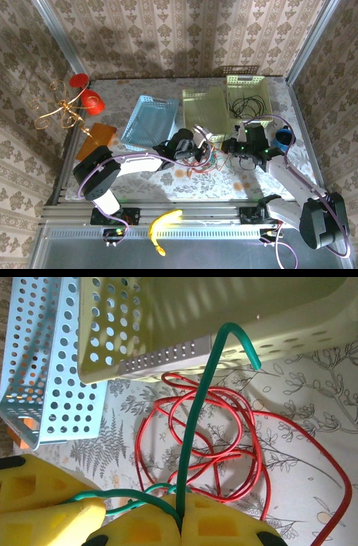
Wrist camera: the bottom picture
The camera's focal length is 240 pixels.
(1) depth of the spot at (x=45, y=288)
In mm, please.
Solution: It's about 411 millimetres away.
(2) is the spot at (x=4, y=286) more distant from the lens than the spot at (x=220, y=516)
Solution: yes
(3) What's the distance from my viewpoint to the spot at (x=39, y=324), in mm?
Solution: Close to 419 millimetres.
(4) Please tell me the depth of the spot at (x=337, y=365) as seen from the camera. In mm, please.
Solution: It's roughly 155 millimetres from the lens.
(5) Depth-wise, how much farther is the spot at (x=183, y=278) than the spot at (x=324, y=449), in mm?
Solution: Something like 89 millimetres.
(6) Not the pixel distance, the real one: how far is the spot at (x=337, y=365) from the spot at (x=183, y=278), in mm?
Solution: 171 millimetres
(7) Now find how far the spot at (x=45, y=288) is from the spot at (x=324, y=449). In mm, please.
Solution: ~478 millimetres
